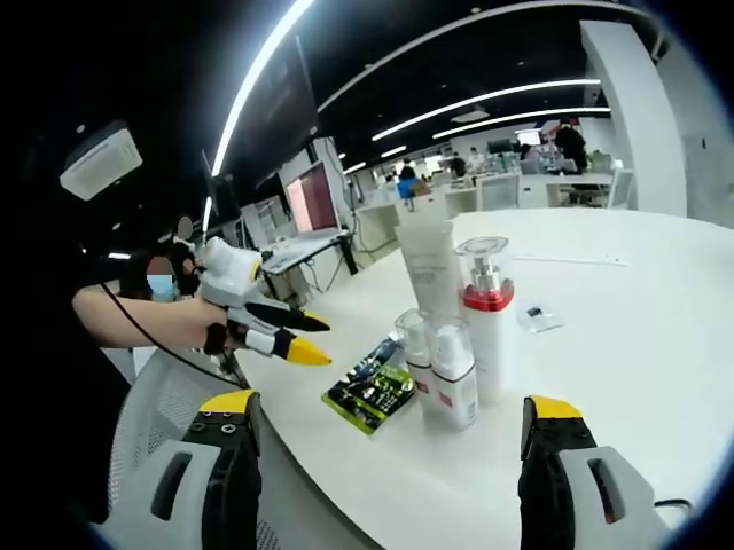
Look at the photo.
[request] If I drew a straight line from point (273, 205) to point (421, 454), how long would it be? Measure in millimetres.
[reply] ~5197 mm
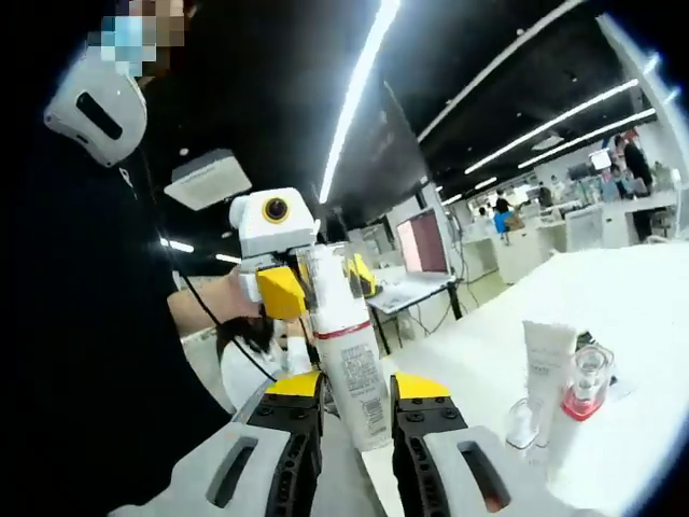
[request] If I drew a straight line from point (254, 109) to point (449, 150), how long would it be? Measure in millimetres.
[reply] ~3832 mm
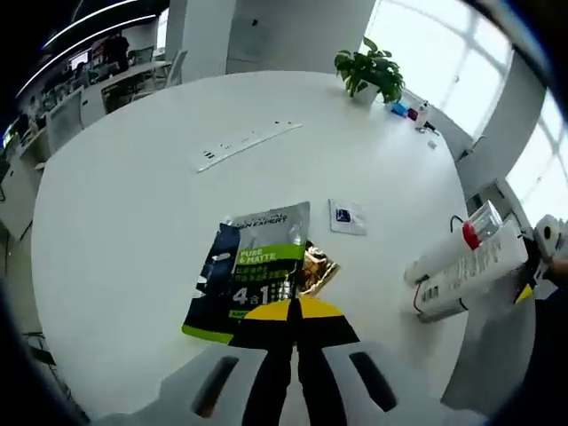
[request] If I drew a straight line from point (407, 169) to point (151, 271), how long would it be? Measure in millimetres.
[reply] ~601 mm
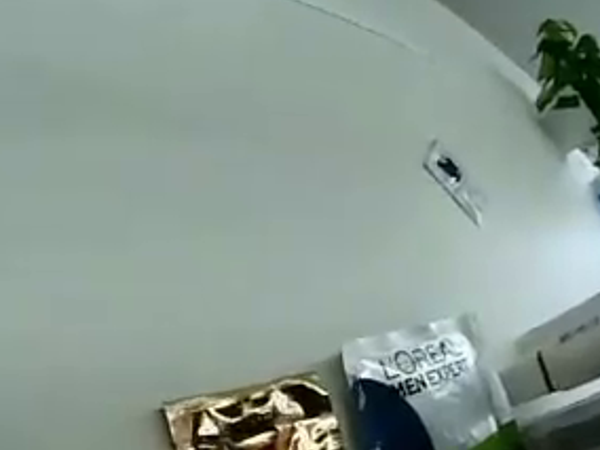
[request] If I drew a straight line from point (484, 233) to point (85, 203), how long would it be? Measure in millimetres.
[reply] ~282 mm
